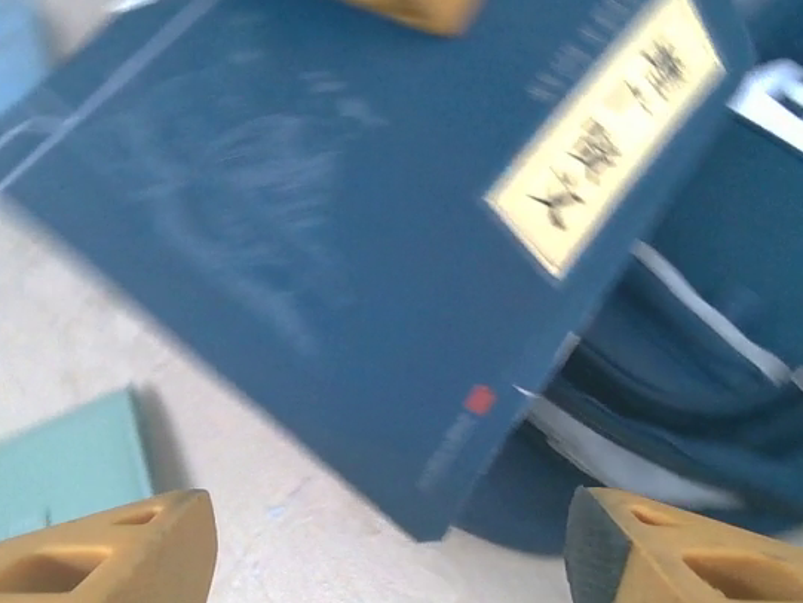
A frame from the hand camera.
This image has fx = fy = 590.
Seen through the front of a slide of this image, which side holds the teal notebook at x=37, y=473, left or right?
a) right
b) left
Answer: b
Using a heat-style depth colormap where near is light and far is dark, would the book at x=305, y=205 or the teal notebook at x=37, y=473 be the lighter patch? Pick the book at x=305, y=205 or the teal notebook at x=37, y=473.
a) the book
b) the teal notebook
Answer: a
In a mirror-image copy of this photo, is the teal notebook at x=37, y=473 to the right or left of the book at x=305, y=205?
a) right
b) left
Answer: a
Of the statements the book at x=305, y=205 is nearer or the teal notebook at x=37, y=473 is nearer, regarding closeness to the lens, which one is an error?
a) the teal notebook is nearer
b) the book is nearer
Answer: a
